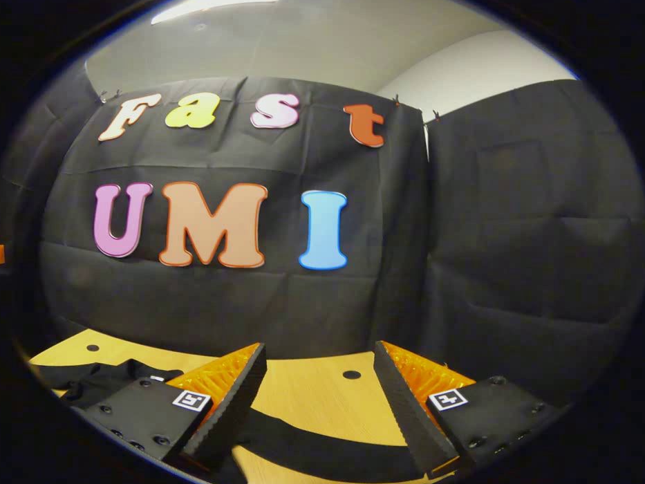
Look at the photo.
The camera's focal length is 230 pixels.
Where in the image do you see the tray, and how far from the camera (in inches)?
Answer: not visible
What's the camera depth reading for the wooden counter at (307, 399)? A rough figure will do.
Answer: approximately 18 inches
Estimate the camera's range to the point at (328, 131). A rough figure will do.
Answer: approximately 35 inches
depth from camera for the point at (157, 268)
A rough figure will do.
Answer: approximately 25 inches
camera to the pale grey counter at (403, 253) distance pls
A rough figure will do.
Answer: can't see any pale grey counter
